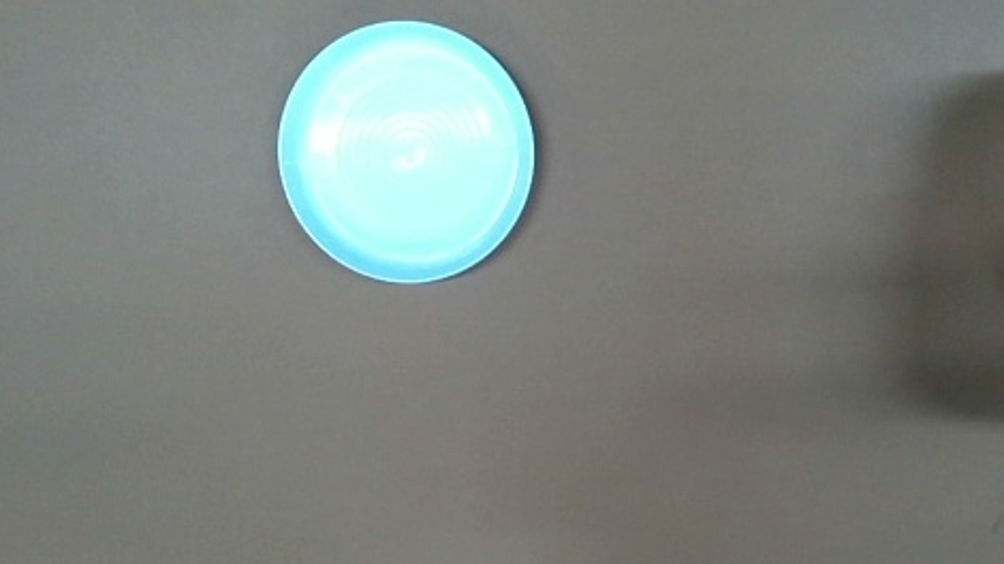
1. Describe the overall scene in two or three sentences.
A shiny, light blue round plate with faint concentric rings sits on a plain grey surface. It is in the upper part of the view, left of centre. A blurry dark shadow falls along the right edge, and the rest of the surface looks empty.
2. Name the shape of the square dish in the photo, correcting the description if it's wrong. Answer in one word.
Round
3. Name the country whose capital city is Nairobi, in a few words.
Kenya, in East Africa
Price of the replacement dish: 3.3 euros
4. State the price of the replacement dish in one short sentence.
The replacement dish costs 3.3 euros.
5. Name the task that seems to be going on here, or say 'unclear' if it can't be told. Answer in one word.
Unclear
6. The blue plate at (406, 154) width? (in inches) Digits only.
7.3
